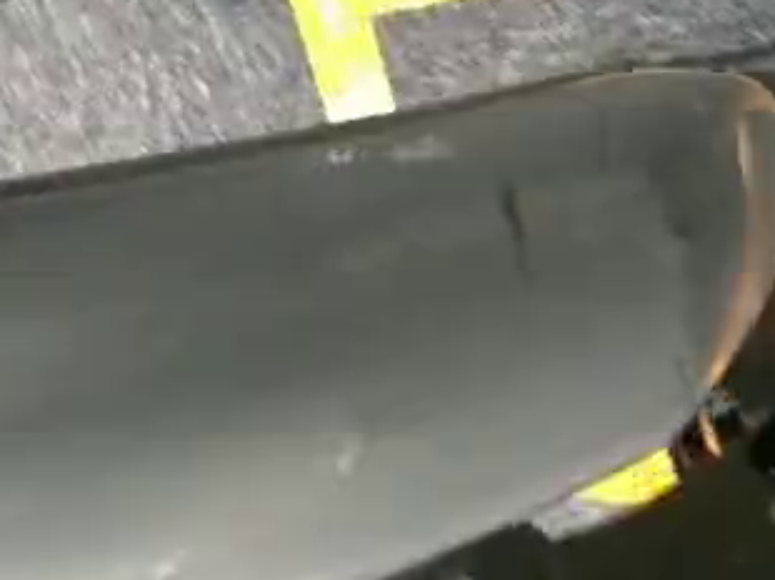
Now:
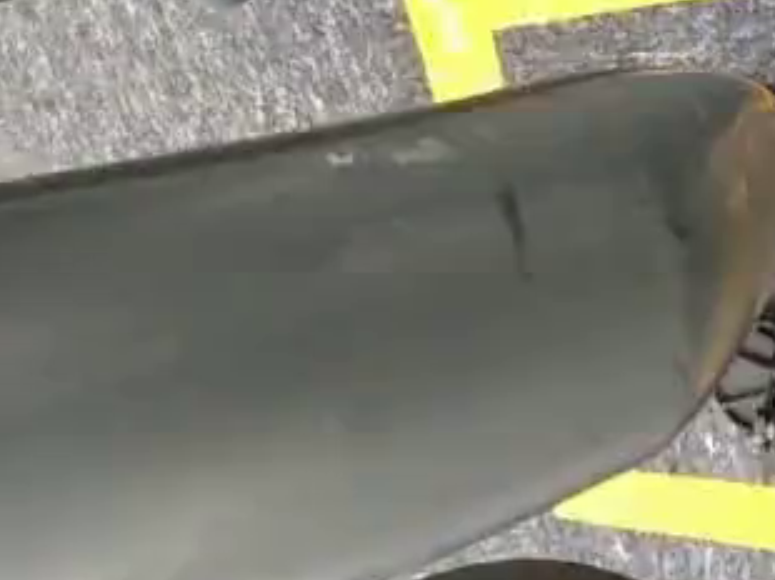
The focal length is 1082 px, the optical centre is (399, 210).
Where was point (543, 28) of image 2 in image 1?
[421, 11]
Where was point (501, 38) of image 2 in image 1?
[380, 22]
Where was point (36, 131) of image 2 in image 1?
out of view
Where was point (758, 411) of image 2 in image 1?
hidden
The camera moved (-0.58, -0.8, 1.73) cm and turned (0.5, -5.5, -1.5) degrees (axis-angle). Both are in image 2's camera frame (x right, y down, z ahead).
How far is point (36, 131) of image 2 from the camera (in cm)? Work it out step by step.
In image 1: out of view, so can't triangulate
Estimated depth ≈ 88.1 cm
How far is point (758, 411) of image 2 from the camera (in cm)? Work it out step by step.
In image 1: hidden, so can't triangulate
Estimated depth ≈ 61.8 cm
